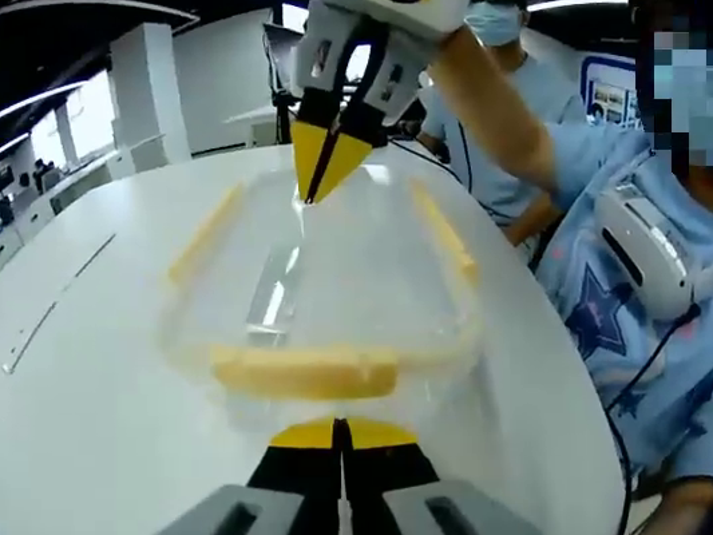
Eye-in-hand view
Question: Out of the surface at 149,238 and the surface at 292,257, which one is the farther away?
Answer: The surface at 149,238, it's more distant.

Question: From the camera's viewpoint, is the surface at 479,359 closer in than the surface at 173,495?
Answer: no

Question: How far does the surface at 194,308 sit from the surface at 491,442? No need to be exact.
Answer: roughly 24 centimetres

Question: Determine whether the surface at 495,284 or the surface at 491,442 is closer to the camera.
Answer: The surface at 491,442, by the look of it.

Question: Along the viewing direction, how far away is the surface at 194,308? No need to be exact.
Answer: I'd say 21 centimetres.

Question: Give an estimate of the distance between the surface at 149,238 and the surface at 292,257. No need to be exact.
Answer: About 23 centimetres.

